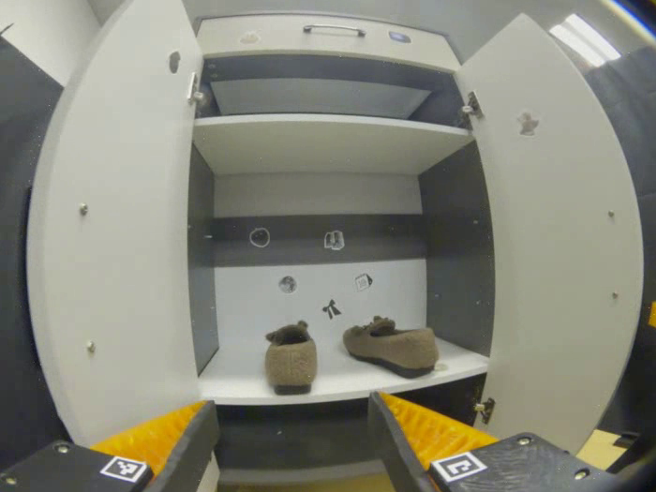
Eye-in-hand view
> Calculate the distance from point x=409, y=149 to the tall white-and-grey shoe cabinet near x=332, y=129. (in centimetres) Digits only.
18.3
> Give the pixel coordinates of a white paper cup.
Not in the image.
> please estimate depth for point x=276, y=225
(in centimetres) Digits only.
68.4
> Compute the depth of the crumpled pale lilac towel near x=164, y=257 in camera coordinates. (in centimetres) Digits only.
No crumpled pale lilac towel visible.
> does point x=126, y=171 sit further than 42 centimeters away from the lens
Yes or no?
No.
